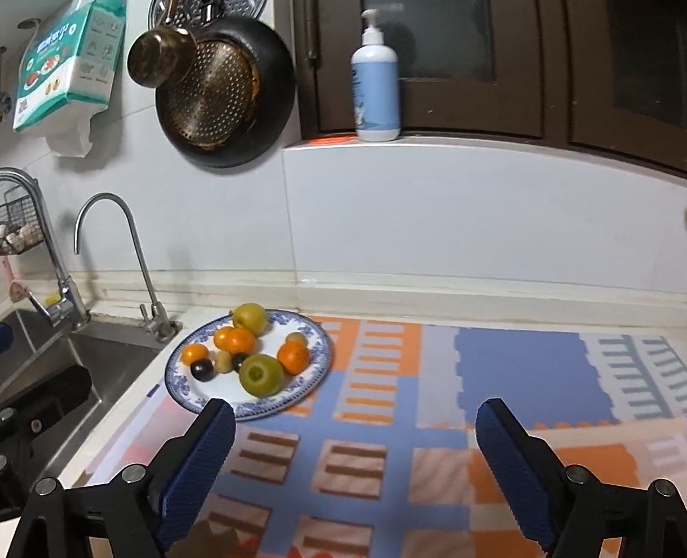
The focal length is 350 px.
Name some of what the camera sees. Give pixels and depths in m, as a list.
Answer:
- plate (181,384): 0.376 m
- green apple (261,376): 0.348 m

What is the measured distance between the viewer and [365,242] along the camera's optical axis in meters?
0.481

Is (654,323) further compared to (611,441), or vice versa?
(654,323)

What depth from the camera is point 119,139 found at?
1.577 feet

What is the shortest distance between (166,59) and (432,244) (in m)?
0.436

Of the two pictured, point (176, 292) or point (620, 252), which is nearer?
point (620, 252)

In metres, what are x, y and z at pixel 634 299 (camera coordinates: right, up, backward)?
(0.458, -0.022, -0.407)

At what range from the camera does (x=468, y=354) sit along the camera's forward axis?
1.341ft

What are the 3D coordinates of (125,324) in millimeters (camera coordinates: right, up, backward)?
(-414, -79, -562)

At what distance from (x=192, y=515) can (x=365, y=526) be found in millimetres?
211

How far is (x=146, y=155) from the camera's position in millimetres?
485

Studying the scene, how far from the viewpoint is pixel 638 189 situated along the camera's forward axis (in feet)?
1.139

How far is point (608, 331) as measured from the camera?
1.347 feet

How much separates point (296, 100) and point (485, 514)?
55.0cm

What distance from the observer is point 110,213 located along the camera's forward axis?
55.4cm

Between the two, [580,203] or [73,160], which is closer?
[580,203]

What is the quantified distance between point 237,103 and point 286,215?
0.174 meters

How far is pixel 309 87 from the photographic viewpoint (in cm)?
46.0
